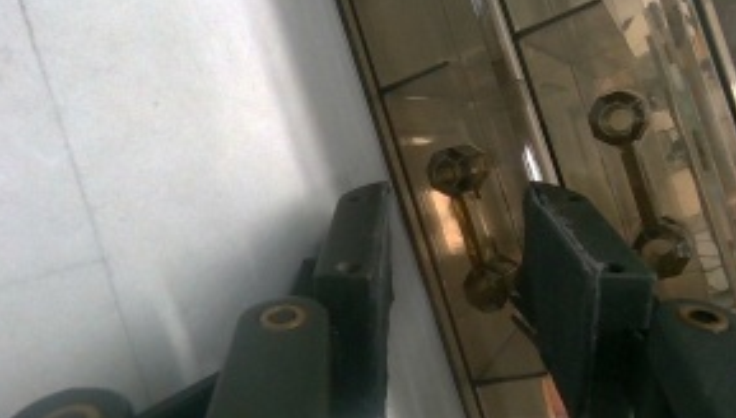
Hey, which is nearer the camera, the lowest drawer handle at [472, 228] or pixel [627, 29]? It looks like pixel [627, 29] is nearer.
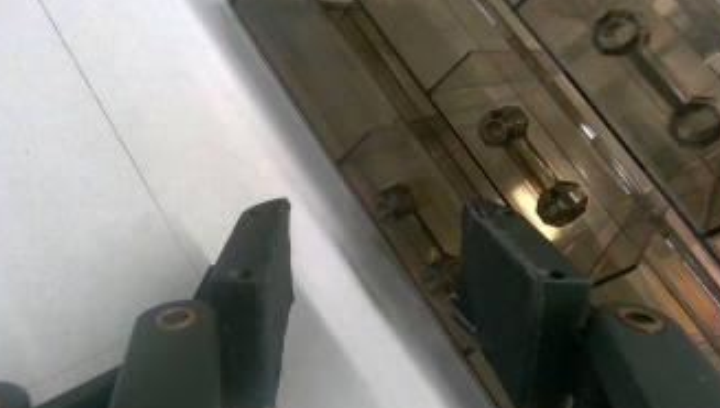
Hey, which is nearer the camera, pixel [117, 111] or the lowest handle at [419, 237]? It looks like pixel [117, 111] is nearer.
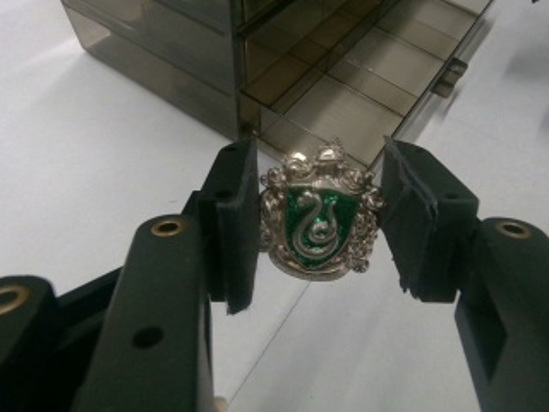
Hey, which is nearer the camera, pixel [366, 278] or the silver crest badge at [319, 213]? It looks like the silver crest badge at [319, 213] is nearer.
